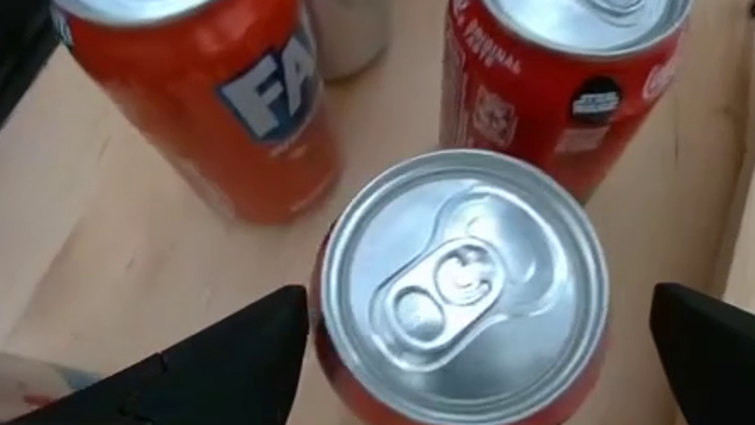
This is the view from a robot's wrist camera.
Prompt: How far is the red can at pixel (459, 294) from my fingertips in m? Round it.
Response: 0.01 meters

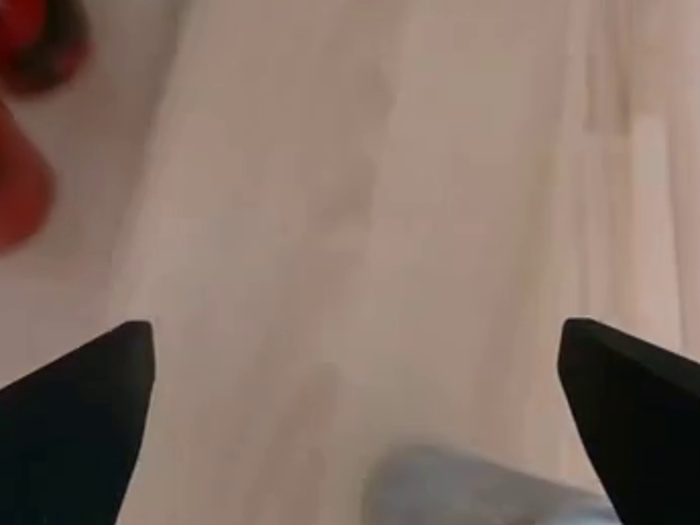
Prompt: How far is the blurred silver-blue can at pixel (501, 521) from my fingertips?
A) 0.19 meters
B) 0.09 meters
Response: B)

